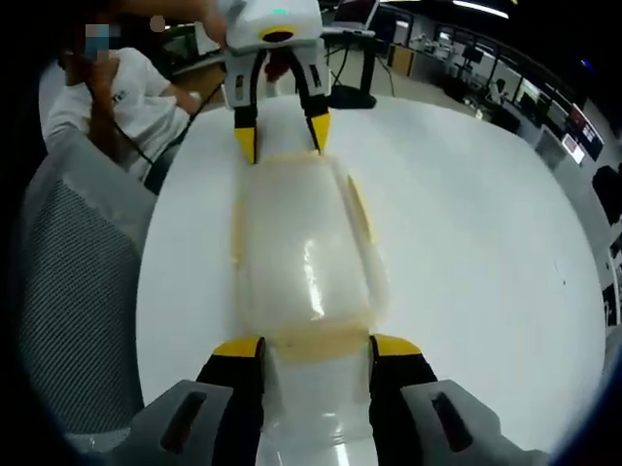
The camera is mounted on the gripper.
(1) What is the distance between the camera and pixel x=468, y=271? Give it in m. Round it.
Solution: 0.16 metres
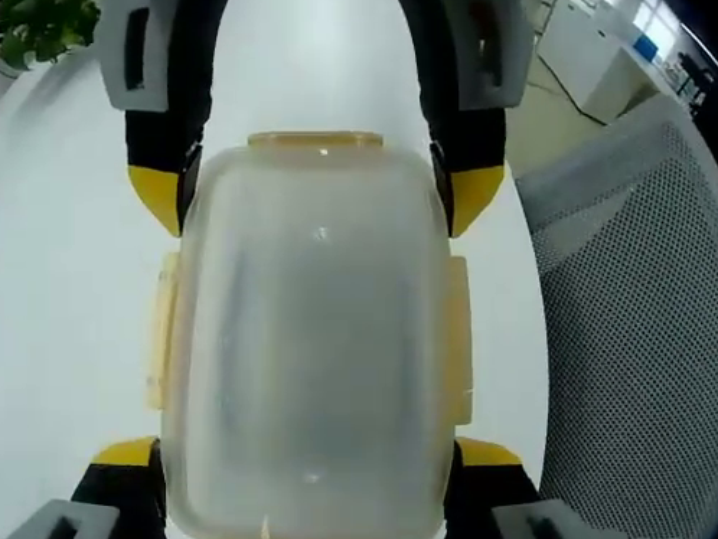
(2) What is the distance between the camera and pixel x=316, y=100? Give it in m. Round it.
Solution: 0.24 metres
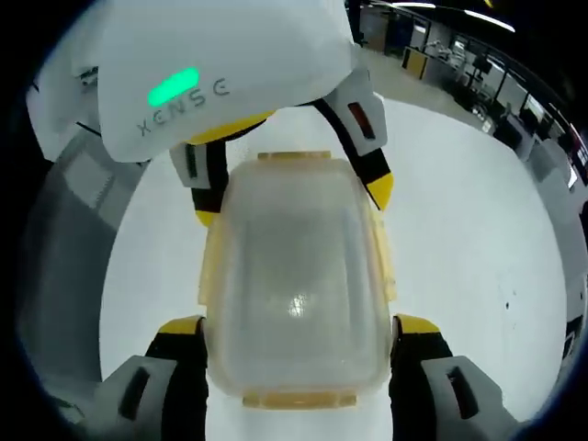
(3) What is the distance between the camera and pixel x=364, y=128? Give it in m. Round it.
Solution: 0.09 metres
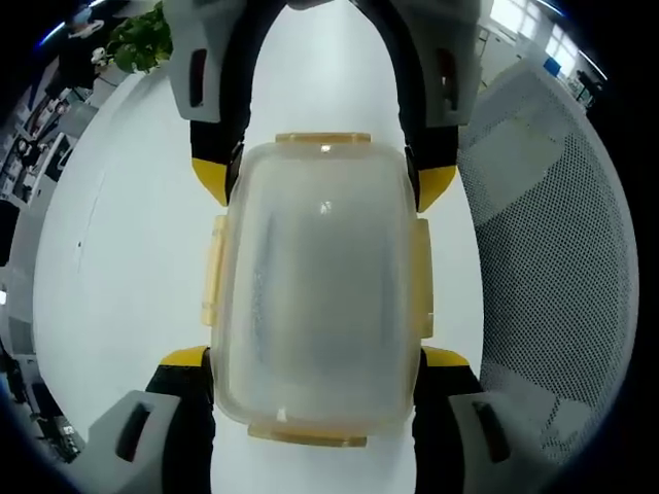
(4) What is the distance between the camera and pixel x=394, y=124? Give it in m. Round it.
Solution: 0.22 metres
